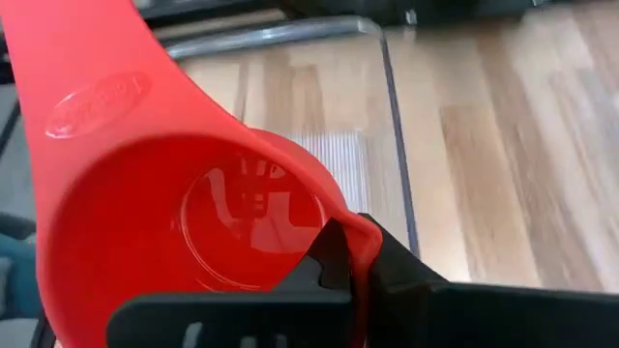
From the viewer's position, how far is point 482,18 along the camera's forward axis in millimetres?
290

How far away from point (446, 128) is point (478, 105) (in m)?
0.034

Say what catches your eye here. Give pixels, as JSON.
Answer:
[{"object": "red cup", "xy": [193, 193]}]

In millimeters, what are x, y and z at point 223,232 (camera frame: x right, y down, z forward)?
(-37, 24, 132)

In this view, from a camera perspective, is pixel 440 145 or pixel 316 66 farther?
pixel 316 66

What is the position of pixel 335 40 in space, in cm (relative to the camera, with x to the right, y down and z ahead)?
(2.3, -13.6, 31.6)

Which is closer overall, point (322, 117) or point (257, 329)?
point (257, 329)

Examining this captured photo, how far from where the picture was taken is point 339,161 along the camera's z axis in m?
0.263

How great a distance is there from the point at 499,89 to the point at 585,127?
2.61 inches

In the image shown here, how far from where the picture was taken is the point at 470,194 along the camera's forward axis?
0.759 ft

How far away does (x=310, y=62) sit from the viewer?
310 mm

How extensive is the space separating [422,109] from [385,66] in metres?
0.058

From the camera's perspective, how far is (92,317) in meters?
0.103

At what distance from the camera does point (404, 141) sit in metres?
0.258

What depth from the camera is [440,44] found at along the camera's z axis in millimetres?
289

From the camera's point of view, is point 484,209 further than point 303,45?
No

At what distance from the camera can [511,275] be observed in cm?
20.6
